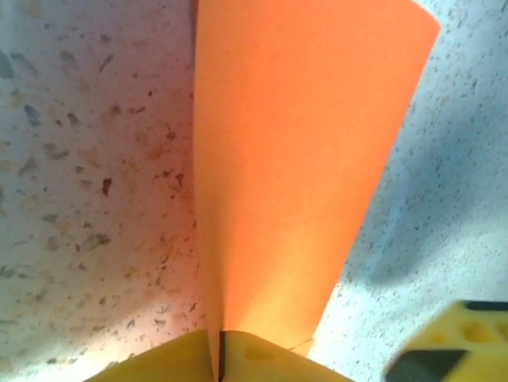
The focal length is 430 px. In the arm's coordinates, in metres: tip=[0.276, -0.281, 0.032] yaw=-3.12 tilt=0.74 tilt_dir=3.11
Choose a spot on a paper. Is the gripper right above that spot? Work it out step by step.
Paper: at (292, 128)
Spot straight below the gripper: (160, 299)
Error right in the picture ≈ 0.045 m
Error up in the picture ≈ 0.034 m
Picture right, in the arm's axes = (cos(yaw), sin(yaw)) = (cos(-3.12), sin(-3.12)) = (-1.000, -0.022)
Picture up, in the arm's axes = (-sin(yaw), cos(yaw)) = (0.022, -1.000)
Move = error right × picture right + error up × picture up = 0.045 × (-1.000, -0.022) + 0.034 × (0.022, -1.000) = (-0.044, -0.035) m
New position = tip + move = (0.276, -0.281) + (-0.044, -0.035) = (0.232, -0.316) m
Distance to move = √((-0.044)² + (-0.035)²) = 0.056 m
Lined up (within 0.02 m)? 0.056 ≥ 0.02, so no
